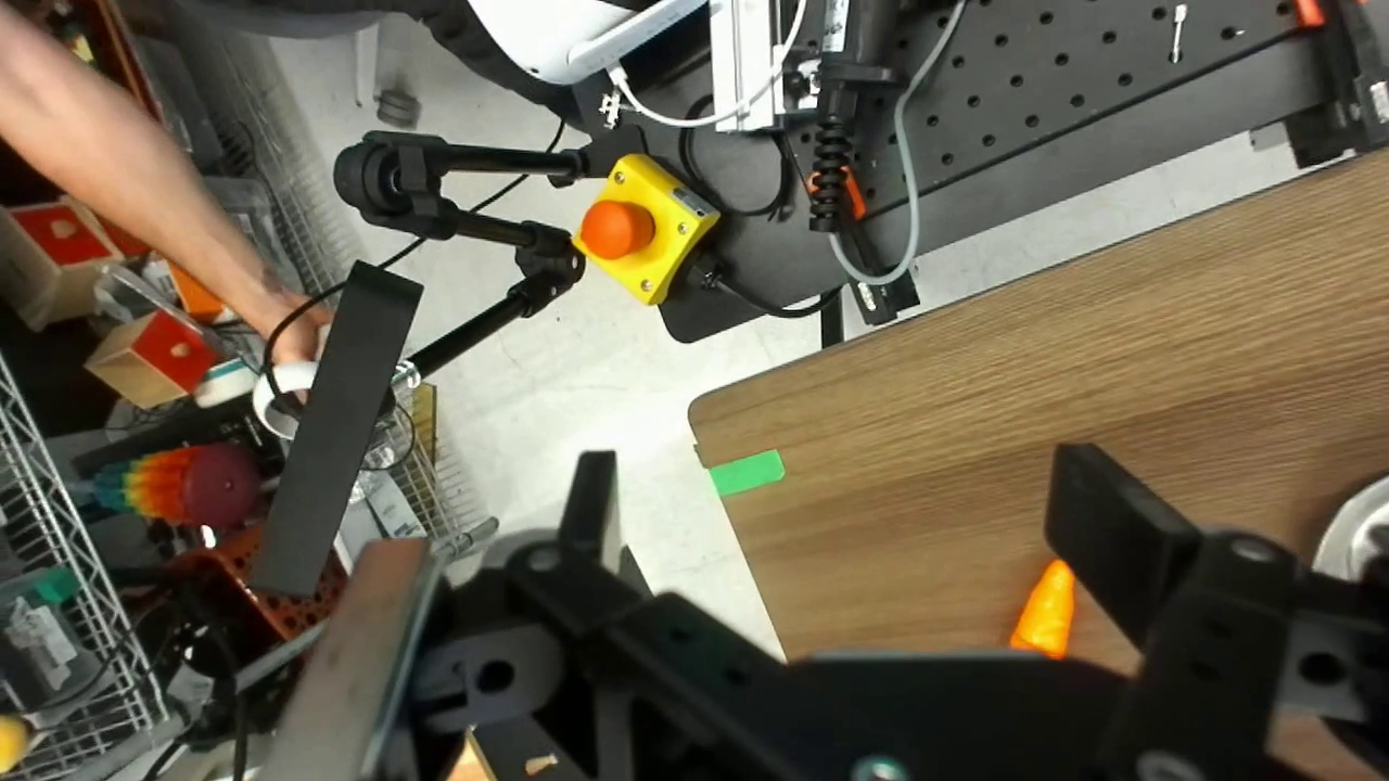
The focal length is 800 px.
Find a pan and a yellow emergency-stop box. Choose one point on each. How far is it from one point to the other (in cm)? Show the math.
Pan: pixel (1350, 538), depth ≈ 47.0 cm
Yellow emergency-stop box: pixel (646, 229), depth ≈ 51.8 cm
Difference across the image ≈ 46.0 cm
Depth difference = 51.8 − 47.0 = 4.8 cm
Distance = √(difference across the image² + depth difference²) = √(46.0² + 4.8²) = 46.2 cm
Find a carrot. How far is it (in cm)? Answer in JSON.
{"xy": [1046, 616], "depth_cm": 53.4}
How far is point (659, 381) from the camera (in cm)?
145.7
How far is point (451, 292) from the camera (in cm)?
159.3
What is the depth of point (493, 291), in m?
1.557
